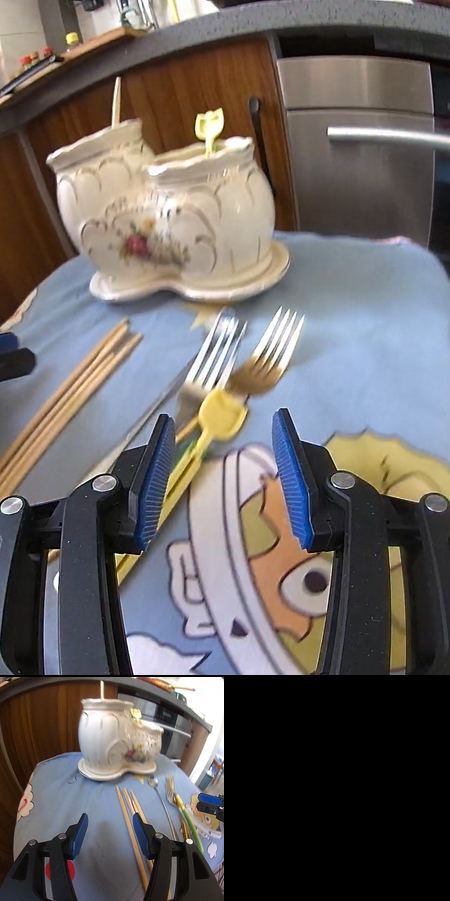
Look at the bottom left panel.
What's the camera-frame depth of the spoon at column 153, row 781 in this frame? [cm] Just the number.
22.5
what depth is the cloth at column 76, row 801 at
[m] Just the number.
0.165
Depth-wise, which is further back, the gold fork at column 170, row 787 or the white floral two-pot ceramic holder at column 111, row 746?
gold fork
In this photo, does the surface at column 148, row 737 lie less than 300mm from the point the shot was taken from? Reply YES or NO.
YES
